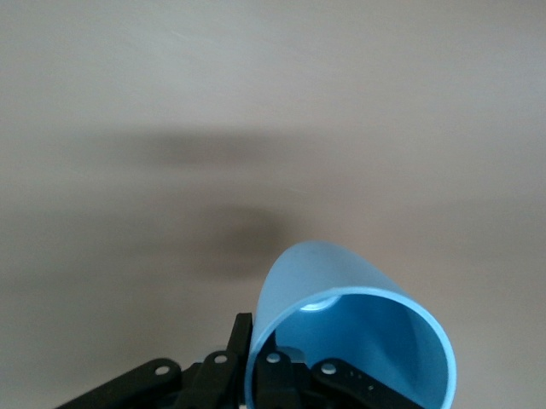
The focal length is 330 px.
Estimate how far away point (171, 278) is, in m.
0.341
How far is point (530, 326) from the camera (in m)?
0.464
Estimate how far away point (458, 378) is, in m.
0.474
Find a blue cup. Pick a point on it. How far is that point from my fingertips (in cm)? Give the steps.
Where the fingertips would meet: at (254, 333), depth ≈ 16.4 cm
Blue cup: at (376, 321), depth ≈ 18.2 cm
Forward = object depth - fingertip depth = 18.2 - 16.4 = 1.8 cm
Right of the fingertips ≈ 6.6 cm
Down from the fingertips ≈ 0.1 cm
Distance = √(forward² + right² + down²) = √(1.8² + 6.6² + 0.1²) = 6.8 cm
